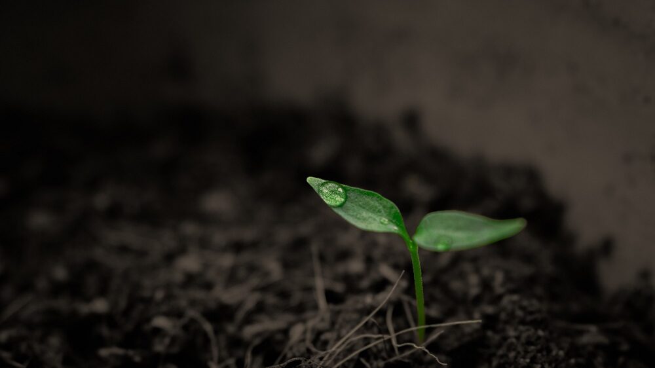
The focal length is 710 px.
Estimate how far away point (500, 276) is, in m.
0.158
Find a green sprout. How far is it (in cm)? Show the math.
Pixel: (425, 233)
Edge pixels: (307, 182), (519, 231)
Apparent size = sqrt((519 - 307)**2 + (231 - 182)**2) = 218 px
Actual size ~ 3.9 cm
Depth = focal length * actual size / apparent size = 710 * 3.9 / 218 = 12.7 cm
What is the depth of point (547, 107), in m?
0.166
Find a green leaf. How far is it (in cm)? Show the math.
Pixel: (463, 230)
Edge pixels: (414, 234), (524, 226)
Apparent size = sqrt((524 - 414)**2 + (234 - 226)**2) = 110 px
Actual size ~ 2.0 cm
Depth = focal length * actual size / apparent size = 710 * 2.0 / 110 = 12.9 cm
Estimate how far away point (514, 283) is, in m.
0.157
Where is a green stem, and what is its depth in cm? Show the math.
Pixel: (417, 285)
Edge pixels: (408, 234), (422, 340)
Apparent size = sqrt((422 - 408)**2 + (340 - 234)**2) = 107 px
Actual size ~ 2.0 cm
Depth = focal length * actual size / apparent size = 710 * 2.0 / 107 = 13.3 cm
